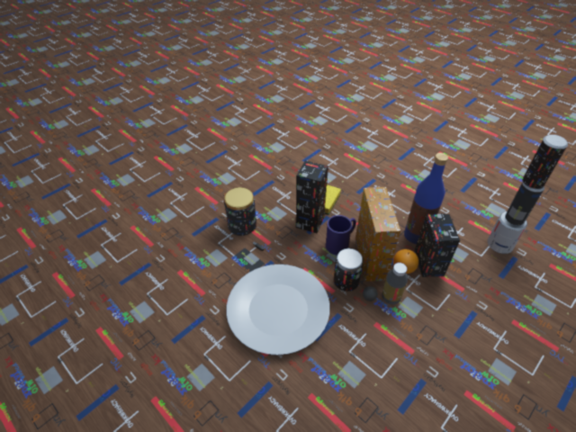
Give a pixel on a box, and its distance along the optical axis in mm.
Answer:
(436, 245), 1070 mm

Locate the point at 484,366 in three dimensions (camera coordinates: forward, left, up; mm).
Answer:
(990, -466, -357)

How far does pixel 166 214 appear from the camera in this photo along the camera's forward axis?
1347 millimetres

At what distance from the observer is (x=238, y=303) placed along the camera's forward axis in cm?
110.0

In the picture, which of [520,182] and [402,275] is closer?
[402,275]

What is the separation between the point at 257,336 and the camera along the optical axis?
1.038 metres

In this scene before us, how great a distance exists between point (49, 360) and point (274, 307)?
558mm

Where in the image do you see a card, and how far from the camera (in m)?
(247,260), 1.214 m

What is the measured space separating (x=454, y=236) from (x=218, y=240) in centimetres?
67.0

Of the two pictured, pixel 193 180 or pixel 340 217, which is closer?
pixel 340 217

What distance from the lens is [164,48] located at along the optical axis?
2.199 metres

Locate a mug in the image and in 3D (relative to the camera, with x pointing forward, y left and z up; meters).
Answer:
[338, 238], at (1.174, -0.143, -0.065)

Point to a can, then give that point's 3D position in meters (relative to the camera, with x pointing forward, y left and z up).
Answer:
(505, 235), at (1.174, -0.611, -0.054)

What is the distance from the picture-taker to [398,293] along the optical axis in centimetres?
107.3

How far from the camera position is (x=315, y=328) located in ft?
3.434

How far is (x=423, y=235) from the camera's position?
1.151 meters

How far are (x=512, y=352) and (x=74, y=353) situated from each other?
3.502 feet

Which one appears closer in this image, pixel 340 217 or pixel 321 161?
pixel 340 217

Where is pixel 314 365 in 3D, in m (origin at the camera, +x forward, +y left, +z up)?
(0.994, -0.063, -0.357)

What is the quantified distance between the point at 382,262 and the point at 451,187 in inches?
19.73

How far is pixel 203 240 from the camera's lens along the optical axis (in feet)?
4.162
